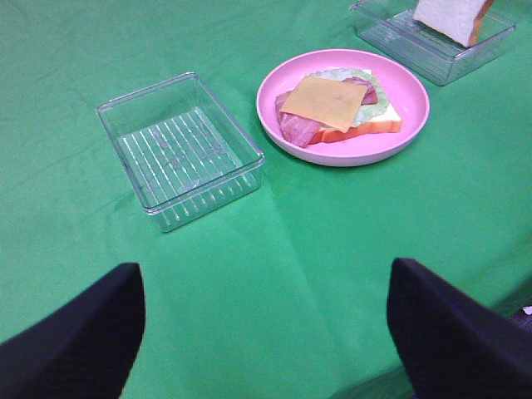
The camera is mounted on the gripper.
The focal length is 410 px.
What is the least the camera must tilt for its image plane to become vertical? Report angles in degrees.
52
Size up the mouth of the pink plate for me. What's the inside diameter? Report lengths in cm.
19.4
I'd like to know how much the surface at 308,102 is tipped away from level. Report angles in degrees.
2
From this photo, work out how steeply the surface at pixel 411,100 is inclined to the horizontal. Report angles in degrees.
47
